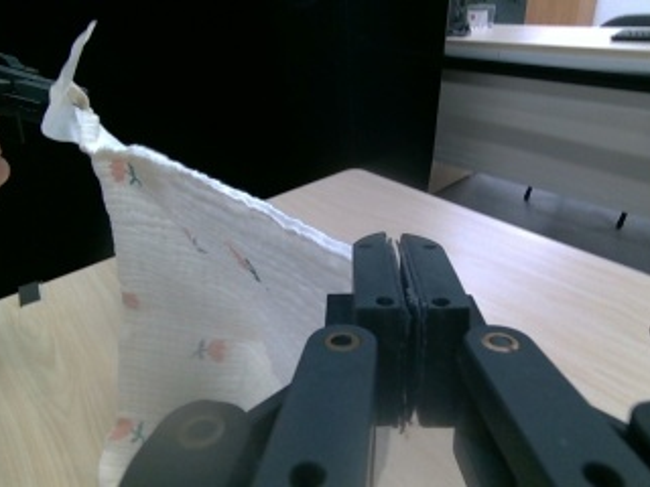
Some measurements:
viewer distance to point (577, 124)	1.396 m
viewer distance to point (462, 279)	0.487 m
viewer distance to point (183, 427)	0.056 m
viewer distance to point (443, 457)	0.309 m
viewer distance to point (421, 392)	0.079 m
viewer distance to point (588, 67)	1.129 m
